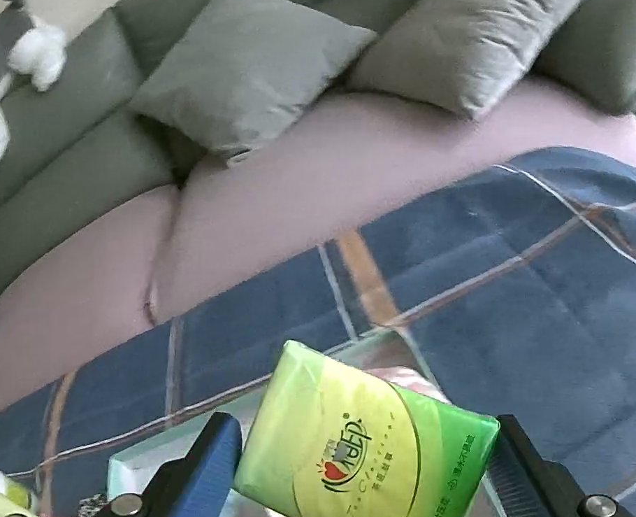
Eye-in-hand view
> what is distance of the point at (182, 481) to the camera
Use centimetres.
8.0
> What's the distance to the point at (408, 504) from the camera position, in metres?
0.093
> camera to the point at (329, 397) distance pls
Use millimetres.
106
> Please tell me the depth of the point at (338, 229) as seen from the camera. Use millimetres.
519
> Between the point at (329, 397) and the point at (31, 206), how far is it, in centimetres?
120.0
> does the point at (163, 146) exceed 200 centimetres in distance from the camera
Nope.
